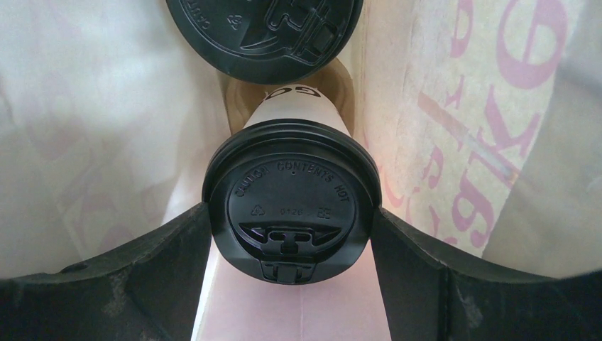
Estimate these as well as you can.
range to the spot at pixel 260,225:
14.4 cm.
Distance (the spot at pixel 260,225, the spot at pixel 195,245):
3.3 cm.
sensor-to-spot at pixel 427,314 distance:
8.4 cm.
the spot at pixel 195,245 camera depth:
12.1 cm.
